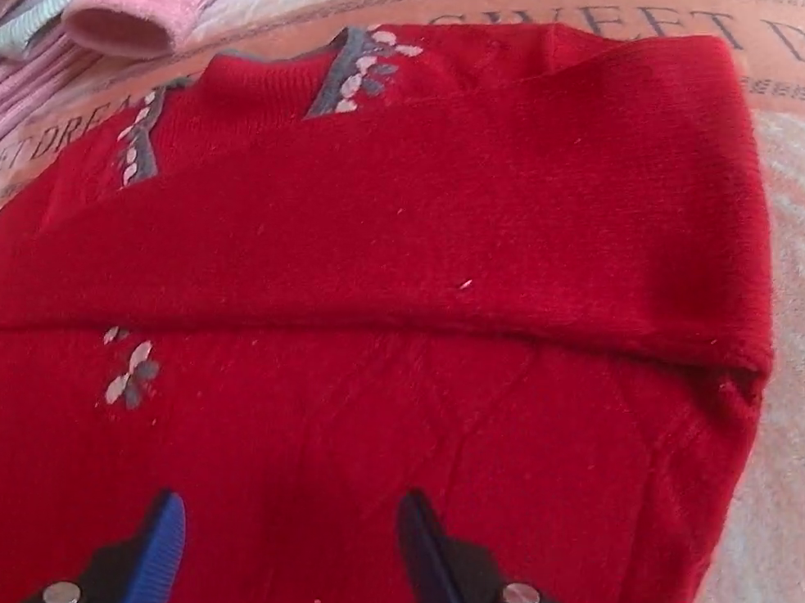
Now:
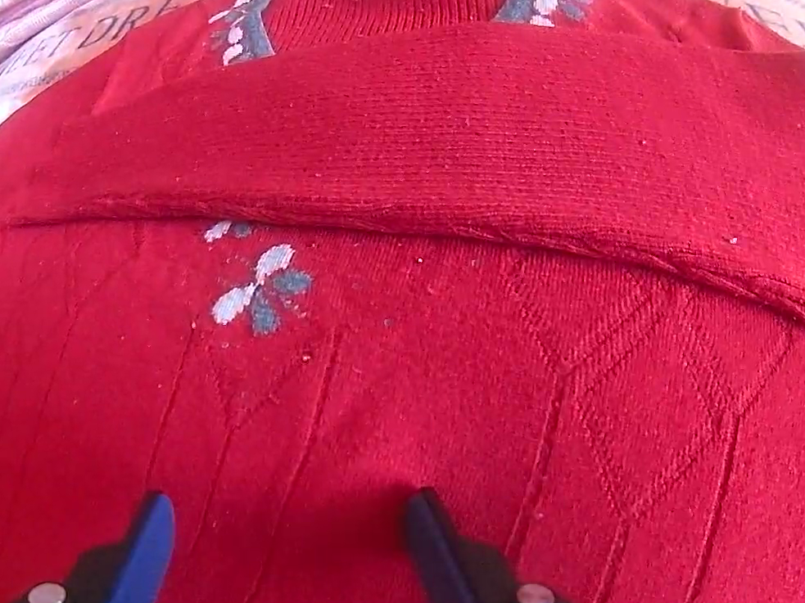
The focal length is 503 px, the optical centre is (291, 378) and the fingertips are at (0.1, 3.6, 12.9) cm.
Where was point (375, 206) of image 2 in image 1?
[194, 310]
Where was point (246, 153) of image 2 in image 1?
[125, 273]
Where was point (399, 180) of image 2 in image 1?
[211, 286]
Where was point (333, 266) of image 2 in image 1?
[172, 356]
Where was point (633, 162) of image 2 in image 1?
[383, 234]
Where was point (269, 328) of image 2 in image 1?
[135, 404]
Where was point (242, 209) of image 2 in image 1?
[120, 319]
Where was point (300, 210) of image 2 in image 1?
[151, 318]
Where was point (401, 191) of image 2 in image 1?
[209, 296]
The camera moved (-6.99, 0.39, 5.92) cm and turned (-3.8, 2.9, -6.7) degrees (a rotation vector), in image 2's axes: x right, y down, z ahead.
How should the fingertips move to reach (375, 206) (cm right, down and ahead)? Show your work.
In image 1: (194, 310)
Lens distortion: small
With the camera's turn undone = (194, 310) rotated by (3.8, -2.9, 6.7) degrees = (177, 262)
Parallax in x = 177 - 375 = -198 px
Pixels from centre = 177 - 291 = -114 px
Depth = (focal length * move right - pixels from centre * move ahead) / parallax = (503 * (-6.99) - (-114) * 5.92) / (-198) = (-3515.97 - (-674.88)) / (-198) = -2841.09 / (-198) = 14.3 cm
Right of the camera ~ 2.5 cm
Down from the camera ~ -5.1 cm
Offset = (right, down, depth) - fingertips = (2.5, -5.1, 14.3) - (0.1, 3.6, 12.9) = (2.4, -8.7, 1.4) cm
Between the fingers? no
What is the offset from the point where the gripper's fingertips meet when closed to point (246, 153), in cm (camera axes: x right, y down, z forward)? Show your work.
In image 1: (125, 273)
Lens distortion: noticeable, but triangulation still works here
With the camera's turn undone = (125, 273) rotated by (3.8, -2.9, 6.7) degrees = (109, 214)
Parallax in x = 109 - 246 = -137 px
Pixels from centre = 109 - 291 = -182 px
Depth = (focal length * move right - pixels from centre * move ahead) / parallax = (503 * (-6.99) - (-182) * 5.92) / (-137) = (-3515.97 - (-1077.44)) / (-137) = -2438.53 / (-137) = 17.8 cm
Right of the camera ~ -1.7 cm
Down from the camera ~ -8.6 cm
Offset = (right, down, depth) - fingertips = (-1.7, -8.6, 17.8) - (0.1, 3.6, 12.9) = (-1.8, -12.2, 4.9) cm
Between the fingers? no
